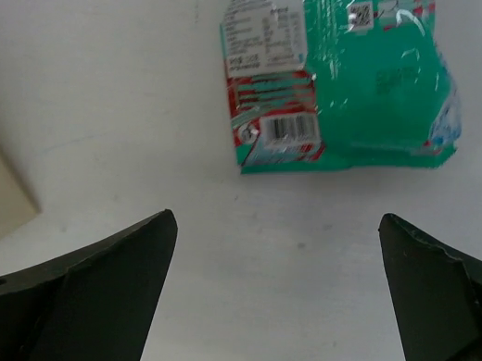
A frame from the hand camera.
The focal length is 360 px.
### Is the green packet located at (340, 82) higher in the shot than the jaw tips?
yes

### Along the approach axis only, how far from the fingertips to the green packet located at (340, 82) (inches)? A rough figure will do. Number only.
3

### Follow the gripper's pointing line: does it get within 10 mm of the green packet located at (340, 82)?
no

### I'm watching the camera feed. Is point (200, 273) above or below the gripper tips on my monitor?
below

